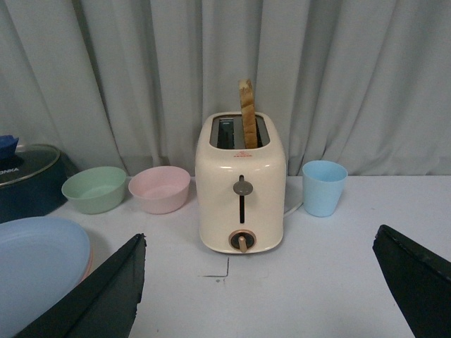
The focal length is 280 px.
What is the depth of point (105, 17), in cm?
46.4
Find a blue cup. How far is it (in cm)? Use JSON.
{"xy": [325, 193], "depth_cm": 47.4}
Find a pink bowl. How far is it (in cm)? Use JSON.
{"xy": [160, 188], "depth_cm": 59.6}
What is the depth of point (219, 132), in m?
0.47
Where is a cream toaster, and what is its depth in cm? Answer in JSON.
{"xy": [240, 181], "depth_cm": 35.7}
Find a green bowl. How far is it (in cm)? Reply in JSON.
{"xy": [94, 190], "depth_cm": 59.1}
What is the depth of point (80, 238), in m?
0.43
